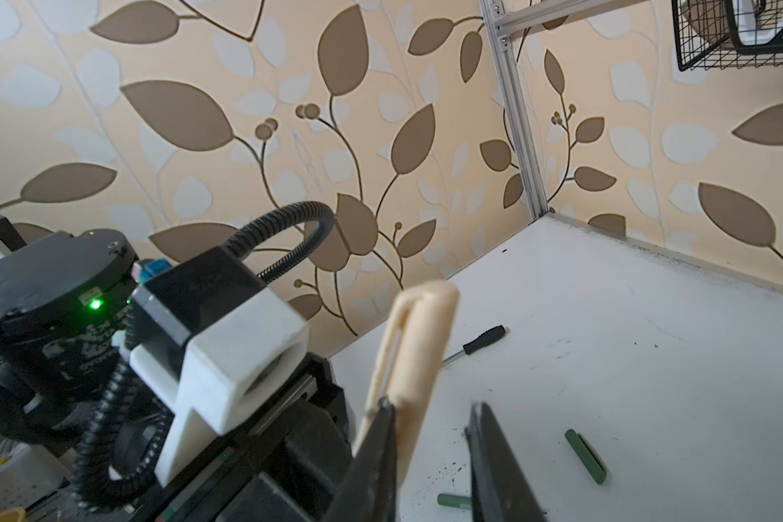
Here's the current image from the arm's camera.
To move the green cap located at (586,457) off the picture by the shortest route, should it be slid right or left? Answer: right
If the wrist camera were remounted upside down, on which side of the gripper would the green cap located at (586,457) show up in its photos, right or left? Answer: left
